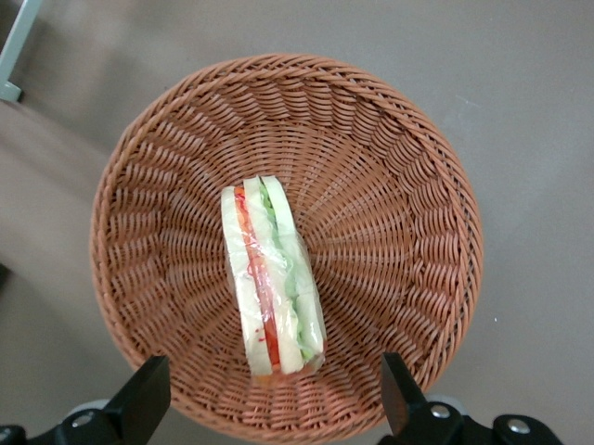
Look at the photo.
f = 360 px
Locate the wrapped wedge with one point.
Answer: (270, 279)
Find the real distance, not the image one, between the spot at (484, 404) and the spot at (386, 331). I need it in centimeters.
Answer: 12 centimetres.
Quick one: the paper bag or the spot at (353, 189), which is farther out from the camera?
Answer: I don't see any paper bag in this image.
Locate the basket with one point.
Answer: (390, 213)
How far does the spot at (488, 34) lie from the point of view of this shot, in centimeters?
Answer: 29 centimetres.
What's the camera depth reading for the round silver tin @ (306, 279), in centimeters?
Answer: I can't answer that: there isn't a round silver tin in the photo.
